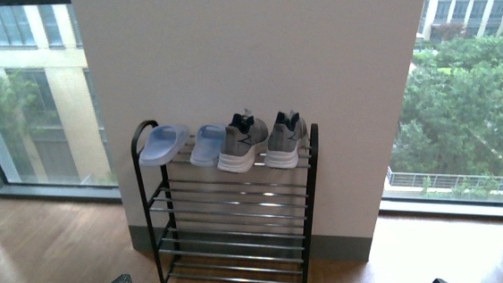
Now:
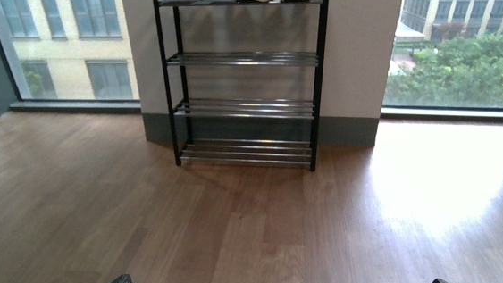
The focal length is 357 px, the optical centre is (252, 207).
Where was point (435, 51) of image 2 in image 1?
[434, 52]
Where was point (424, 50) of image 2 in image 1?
[424, 51]
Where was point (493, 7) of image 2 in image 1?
[493, 7]
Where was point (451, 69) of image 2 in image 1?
[451, 73]
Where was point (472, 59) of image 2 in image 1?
[471, 61]
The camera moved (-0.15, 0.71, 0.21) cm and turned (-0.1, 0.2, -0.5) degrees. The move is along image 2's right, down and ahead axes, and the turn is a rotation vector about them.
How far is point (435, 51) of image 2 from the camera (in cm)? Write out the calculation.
Match in image 1: (434, 52)
Lens distortion: small
Corrected for the turn = (434, 52) rotated by (0.1, -0.2, 0.5) degrees = (434, 53)
Parallax in y = 53 - 51 = 2 px, too small to triangulate
Estimated depth: about 151.5 cm
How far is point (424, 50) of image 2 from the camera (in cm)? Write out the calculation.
Match in image 1: (424, 51)
Lens distortion: small
Corrected for the turn = (424, 51) rotated by (0.1, -0.2, 0.5) degrees = (424, 52)
Parallax in y = 52 - 50 = 2 px, too small to triangulate
Estimated depth: about 151.8 cm
